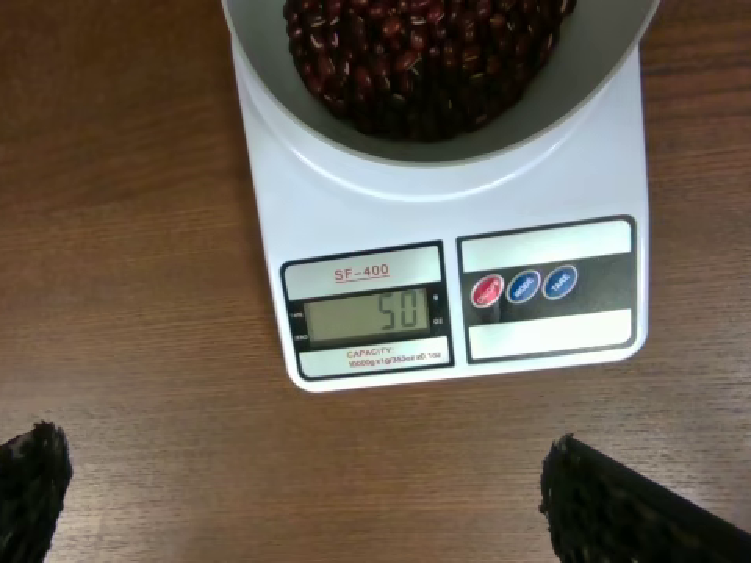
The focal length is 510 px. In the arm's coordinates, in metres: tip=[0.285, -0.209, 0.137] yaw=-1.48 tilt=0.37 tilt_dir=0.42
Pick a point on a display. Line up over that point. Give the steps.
Display: at (388, 313)
Where the gripper would land: (348, 328)
Gap right in the picture ≈ 0.018 m
Gap up in the picture ≈ 0.007 m
Picture right, in the arm's axes = (cos(yaw), sin(yaw)) = (cos(-1.48), sin(-1.48)) = (0.091, -0.996)
Picture up, in the arm's axes = (-sin(yaw), cos(yaw)) = (0.996, 0.091)
Move = gap right · picture right + gap up · picture up = 0.018 · (0.091, -0.996) + 0.007 · (0.996, 0.091) = (0.009, -0.017) m
Target = tip + move = (0.285, -0.209) + (0.009, -0.017) = (0.294, -0.226) m
Length of the move = √(0.009² + (-0.017)²) = 0.019 m
Lined up to begin with (within 0.02 m)? 0.019 < 0.02, so yes
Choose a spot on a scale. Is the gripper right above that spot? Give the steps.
Scale: at (459, 271)
Where the gripper would land: (348, 328)
Gap right in the picture ≈ 0.046 m
Gap up in the picture ≈ 0.026 m
Picture right, in the arm's axes = (cos(yaw), sin(yaw)) = (cos(-1.48), sin(-1.48)) = (0.091, -0.996)
Picture up, in the arm's axes = (-sin(yaw), cos(yaw)) = (0.996, 0.091)
Move = gap right · picture right + gap up · picture up = 0.046 · (0.091, -0.996) + 0.026 · (0.996, 0.091) = (0.030, -0.043) m
Target = tip + move = (0.285, -0.209) + (0.030, -0.043) = (0.315, -0.252) m
Length of the move = √(0.030² + (-0.043)²) = 0.052 m
Lined up (within 0.02 m)? 0.052 ≥ 0.02, so no
